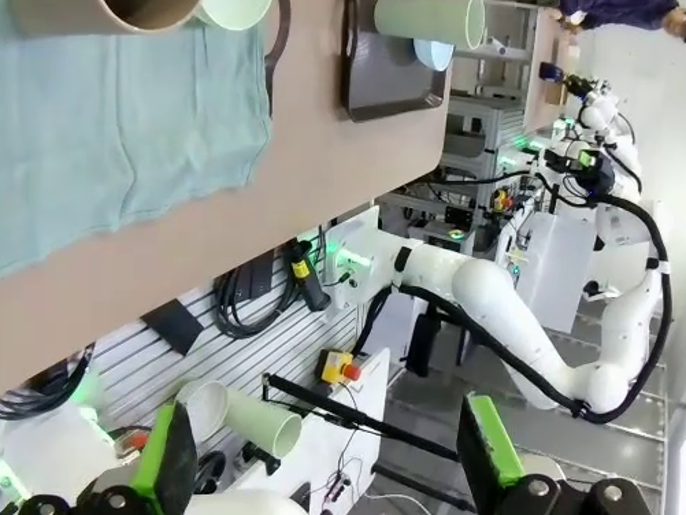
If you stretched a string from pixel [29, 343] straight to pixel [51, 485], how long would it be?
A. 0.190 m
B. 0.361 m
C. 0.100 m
A
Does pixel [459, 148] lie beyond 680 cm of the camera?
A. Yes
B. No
B
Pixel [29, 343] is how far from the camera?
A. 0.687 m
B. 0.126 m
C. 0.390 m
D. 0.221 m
C
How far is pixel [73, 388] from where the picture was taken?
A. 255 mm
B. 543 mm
B
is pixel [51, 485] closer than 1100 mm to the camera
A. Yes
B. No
A
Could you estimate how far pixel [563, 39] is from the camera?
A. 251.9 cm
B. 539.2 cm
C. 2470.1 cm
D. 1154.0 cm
A
